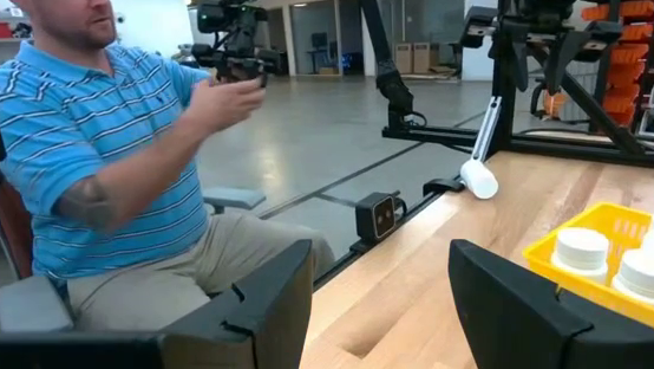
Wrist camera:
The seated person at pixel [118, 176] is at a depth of 58.7 cm.
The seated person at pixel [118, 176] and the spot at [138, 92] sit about 19.3 cm from each other.
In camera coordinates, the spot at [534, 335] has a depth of 6.4 cm.
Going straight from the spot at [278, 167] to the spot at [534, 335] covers 350.1 cm.
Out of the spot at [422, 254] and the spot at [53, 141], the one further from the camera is the spot at [53, 141].
